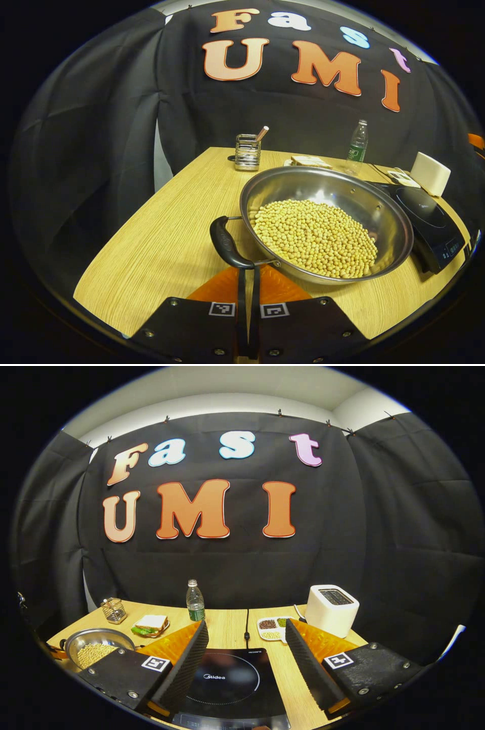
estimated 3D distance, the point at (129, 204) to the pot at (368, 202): 35.2 in
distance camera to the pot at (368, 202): 10.4 in
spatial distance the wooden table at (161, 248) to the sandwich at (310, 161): 19.2 in
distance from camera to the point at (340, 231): 9.3 in
